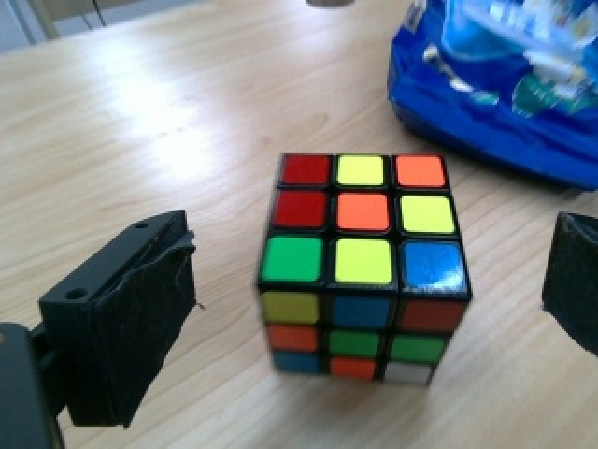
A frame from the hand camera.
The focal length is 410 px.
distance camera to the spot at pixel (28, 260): 0.192 m
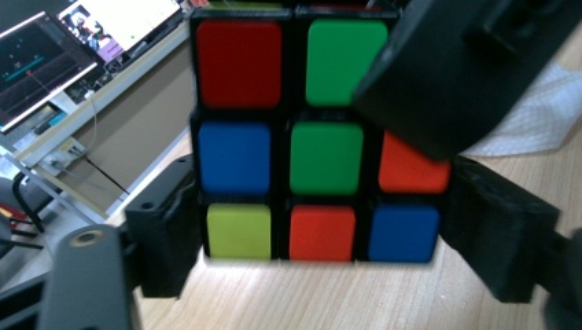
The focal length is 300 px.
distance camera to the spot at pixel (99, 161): 1.358 m
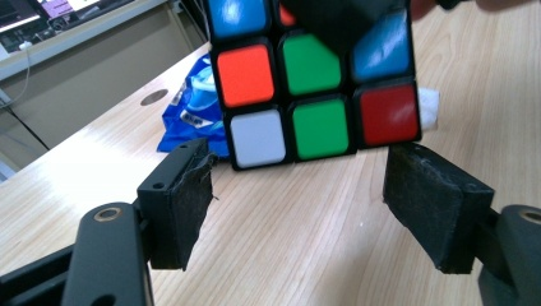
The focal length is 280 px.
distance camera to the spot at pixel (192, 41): 1.827 m
